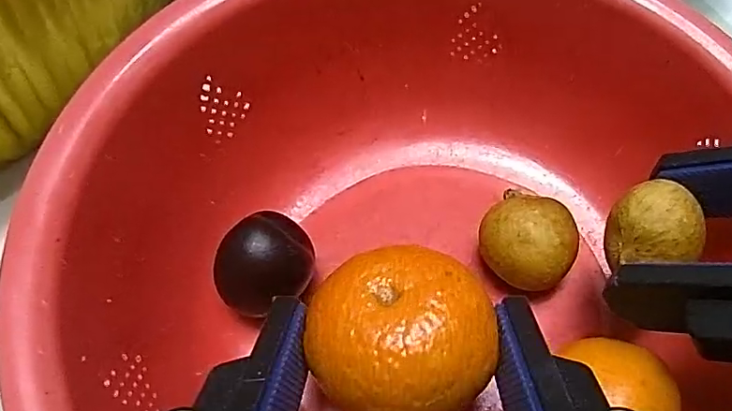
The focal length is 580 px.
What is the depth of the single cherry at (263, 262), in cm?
14.8
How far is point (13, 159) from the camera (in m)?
0.18
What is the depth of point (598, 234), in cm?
16.9
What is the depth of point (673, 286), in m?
0.10
